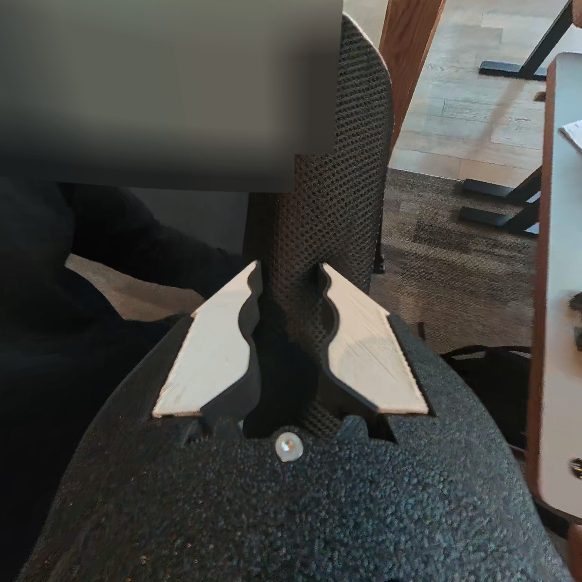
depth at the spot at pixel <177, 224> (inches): 22.5
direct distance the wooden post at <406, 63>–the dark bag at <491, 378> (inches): 47.3
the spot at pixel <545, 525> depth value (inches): 27.9
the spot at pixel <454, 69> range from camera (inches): 67.4
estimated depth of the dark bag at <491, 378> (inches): 32.2
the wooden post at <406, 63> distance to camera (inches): 37.2
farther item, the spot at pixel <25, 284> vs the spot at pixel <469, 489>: spot at pixel <25, 284>
